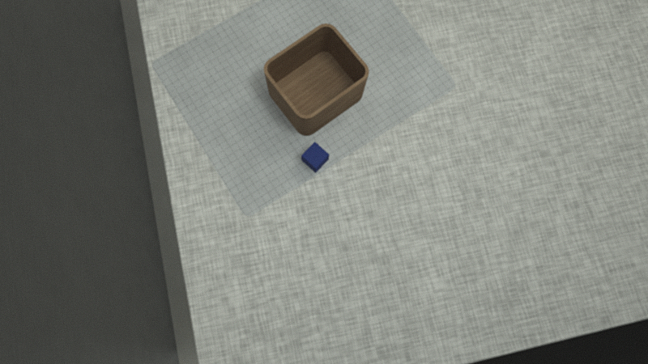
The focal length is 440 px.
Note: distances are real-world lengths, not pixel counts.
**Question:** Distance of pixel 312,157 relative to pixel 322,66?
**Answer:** 15cm

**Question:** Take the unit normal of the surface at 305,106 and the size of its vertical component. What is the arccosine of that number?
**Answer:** 0°

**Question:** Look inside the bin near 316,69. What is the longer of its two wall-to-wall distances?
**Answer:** 11cm

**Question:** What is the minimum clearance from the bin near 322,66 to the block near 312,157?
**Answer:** 2cm

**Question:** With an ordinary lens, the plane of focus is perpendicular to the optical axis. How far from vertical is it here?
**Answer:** 77°

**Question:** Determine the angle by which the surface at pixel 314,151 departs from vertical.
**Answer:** 90°

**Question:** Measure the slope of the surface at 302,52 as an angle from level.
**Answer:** 90°

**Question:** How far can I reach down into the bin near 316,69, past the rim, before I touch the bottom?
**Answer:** 7cm

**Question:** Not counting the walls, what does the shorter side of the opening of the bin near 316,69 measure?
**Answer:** 9cm

